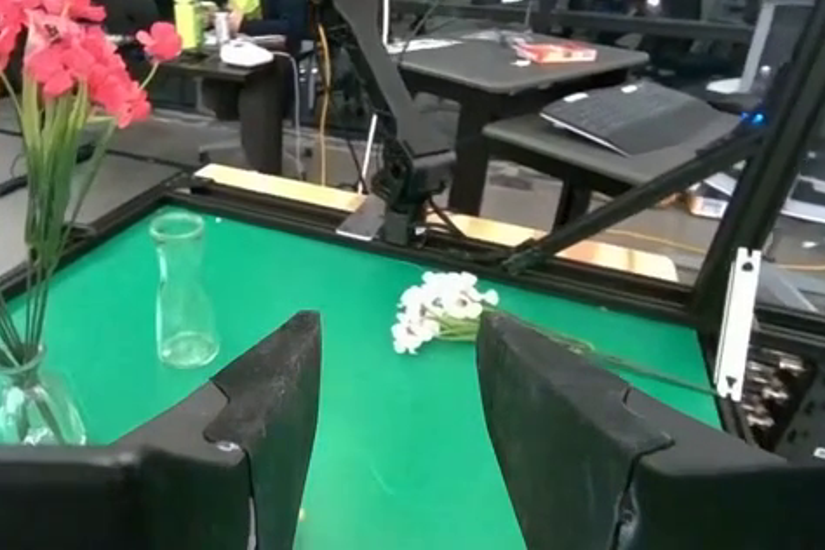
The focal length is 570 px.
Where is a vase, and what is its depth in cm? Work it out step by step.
Pixel: (185, 317)
Edge pixels: (180, 212), (189, 368)
Span in pixels = sqrt((189 - 180)^2 + (368 - 212)^2) = 156 px
Physical span: about 15.2 cm
Distance from the camera = focal length * physical span / span in pixels = 570 * 15.2 / 156 = 55.5 cm
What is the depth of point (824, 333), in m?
0.614
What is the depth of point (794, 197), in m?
1.793
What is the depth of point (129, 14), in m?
2.400
